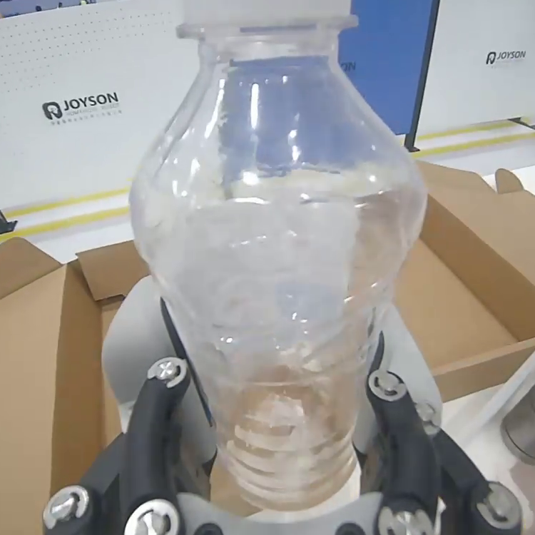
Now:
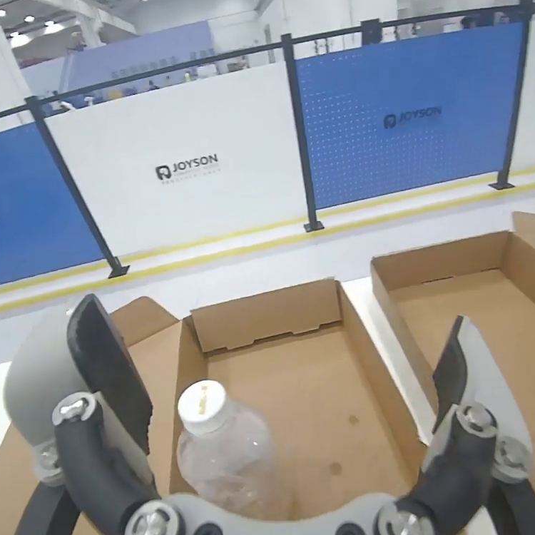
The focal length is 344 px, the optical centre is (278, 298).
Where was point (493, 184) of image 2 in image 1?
[401, 147]
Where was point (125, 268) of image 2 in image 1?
[11, 224]
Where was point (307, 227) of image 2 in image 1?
hidden
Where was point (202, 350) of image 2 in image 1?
[93, 298]
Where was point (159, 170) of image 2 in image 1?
[47, 107]
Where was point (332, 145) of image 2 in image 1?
hidden
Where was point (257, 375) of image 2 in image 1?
hidden
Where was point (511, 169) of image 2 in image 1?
[418, 133]
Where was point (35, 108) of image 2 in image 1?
out of view
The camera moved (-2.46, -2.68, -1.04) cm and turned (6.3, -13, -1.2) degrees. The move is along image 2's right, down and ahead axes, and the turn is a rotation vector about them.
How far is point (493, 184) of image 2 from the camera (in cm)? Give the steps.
Same point in image 1: (401, 147)
Lens distortion: small
Without the rotation = (401, 147) rotated by (-6.3, 13, 1.2) degrees = (494, 179)
Parallax in y = 179 - 184 = -5 px, too small to triangulate
Estimated depth: about 244.7 cm
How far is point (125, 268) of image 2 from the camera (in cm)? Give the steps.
Same point in image 1: (11, 224)
Lens distortion: too large to triangulate
Estimated depth: about 244.5 cm
